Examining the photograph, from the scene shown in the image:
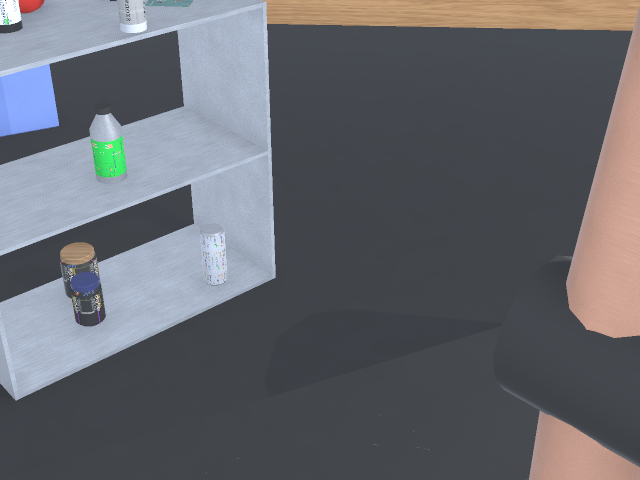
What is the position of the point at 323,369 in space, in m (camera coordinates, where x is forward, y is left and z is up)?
(1.850, -0.007, -0.256)

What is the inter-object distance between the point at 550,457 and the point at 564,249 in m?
1.67

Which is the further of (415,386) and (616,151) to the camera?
(415,386)

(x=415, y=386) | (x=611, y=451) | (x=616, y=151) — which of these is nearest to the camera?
(x=616, y=151)

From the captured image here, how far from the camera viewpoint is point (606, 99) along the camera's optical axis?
2.99m

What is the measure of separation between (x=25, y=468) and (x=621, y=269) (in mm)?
1341

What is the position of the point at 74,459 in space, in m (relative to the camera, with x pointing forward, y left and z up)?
(0.798, 0.209, -0.187)

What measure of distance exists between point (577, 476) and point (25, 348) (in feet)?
4.93

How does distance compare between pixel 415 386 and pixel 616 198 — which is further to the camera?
pixel 415 386

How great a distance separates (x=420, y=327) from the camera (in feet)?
6.45

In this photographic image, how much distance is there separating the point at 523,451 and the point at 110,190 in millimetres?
1193

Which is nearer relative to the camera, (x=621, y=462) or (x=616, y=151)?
(x=616, y=151)

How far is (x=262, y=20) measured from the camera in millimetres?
1809

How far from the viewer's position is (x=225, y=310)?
202.0cm

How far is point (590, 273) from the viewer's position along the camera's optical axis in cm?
55.1

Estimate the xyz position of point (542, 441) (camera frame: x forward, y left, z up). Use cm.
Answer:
(62.0, -14.7, -13.3)

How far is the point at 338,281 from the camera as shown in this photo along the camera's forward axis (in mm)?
2113

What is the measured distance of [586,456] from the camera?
1.940 ft

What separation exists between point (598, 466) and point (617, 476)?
15 mm

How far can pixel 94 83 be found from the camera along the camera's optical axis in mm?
3118

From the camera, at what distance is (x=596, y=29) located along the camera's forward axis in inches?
139.87

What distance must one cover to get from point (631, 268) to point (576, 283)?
0.04 metres

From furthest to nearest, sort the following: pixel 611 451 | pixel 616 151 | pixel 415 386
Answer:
pixel 415 386, pixel 611 451, pixel 616 151
